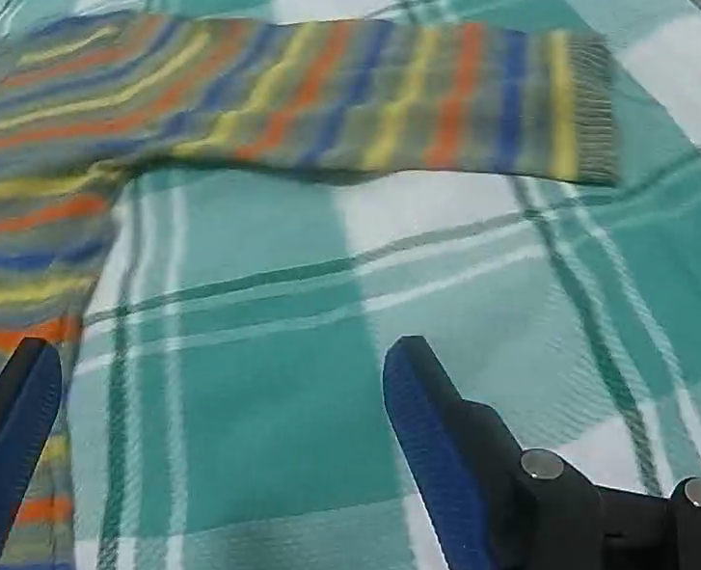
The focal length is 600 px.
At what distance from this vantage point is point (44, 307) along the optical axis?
23.2 centimetres

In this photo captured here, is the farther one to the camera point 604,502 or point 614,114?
point 614,114

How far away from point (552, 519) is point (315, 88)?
0.269 m

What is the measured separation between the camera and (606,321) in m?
0.204

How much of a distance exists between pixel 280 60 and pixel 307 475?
0.237m

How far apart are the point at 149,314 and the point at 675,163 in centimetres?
23.5

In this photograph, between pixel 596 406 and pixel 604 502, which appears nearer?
pixel 604 502

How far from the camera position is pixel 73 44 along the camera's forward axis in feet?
1.221

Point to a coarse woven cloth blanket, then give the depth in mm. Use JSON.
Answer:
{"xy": [645, 300], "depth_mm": 204}

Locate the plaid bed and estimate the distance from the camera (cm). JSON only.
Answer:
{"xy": [549, 350], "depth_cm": 20.4}

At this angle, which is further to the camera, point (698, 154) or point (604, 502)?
point (698, 154)

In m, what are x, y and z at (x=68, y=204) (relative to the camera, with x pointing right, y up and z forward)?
(-0.142, 0.038, 0.273)

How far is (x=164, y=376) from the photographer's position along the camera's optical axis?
0.215 m

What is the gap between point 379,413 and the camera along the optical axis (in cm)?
20.5

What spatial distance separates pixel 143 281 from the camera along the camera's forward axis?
0.809 ft

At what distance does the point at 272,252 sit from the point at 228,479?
0.333 feet

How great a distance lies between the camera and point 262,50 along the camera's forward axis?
0.336m

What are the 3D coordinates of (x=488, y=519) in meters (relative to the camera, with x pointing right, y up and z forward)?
(0.020, -0.033, 0.077)

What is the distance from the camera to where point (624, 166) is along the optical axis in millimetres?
239
